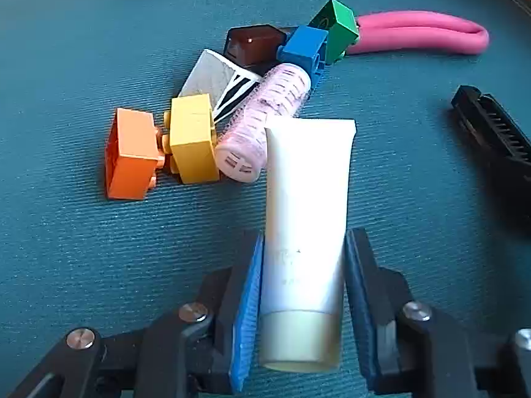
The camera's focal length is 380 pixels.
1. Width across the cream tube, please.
~2.3 cm.
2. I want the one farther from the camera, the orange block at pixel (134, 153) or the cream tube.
The orange block.
